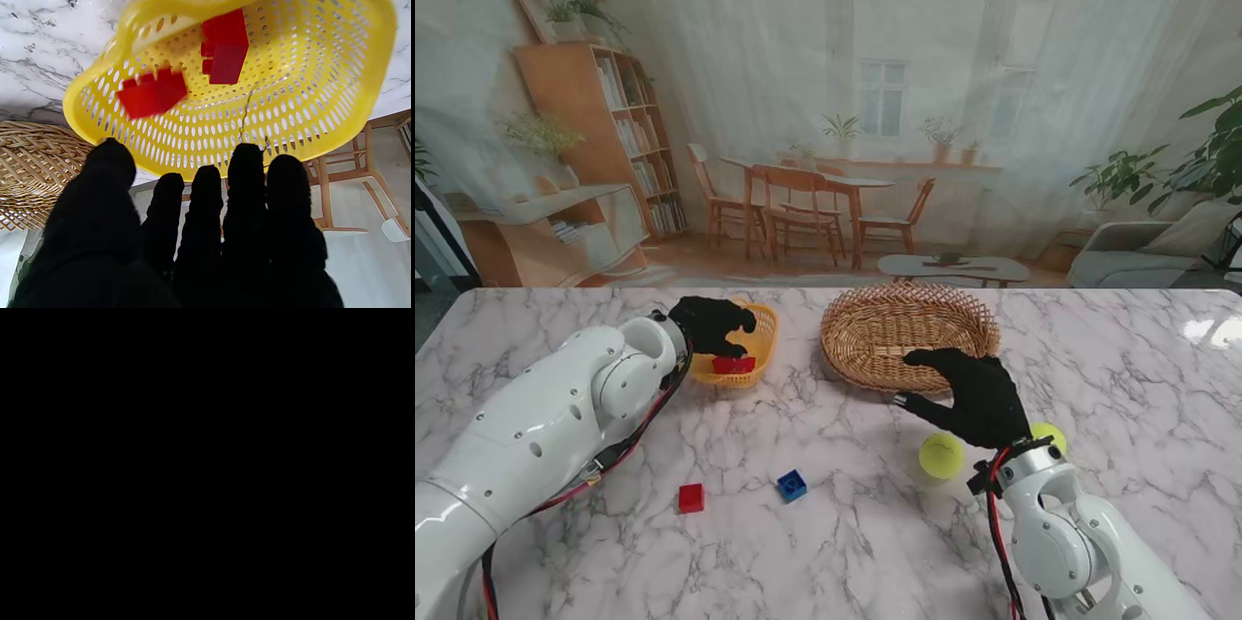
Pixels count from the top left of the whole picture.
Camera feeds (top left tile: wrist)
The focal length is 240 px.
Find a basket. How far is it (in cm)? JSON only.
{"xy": [310, 80], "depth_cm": 18.6}
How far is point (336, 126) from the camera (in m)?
0.176
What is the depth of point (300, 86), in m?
0.196
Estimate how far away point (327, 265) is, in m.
0.508
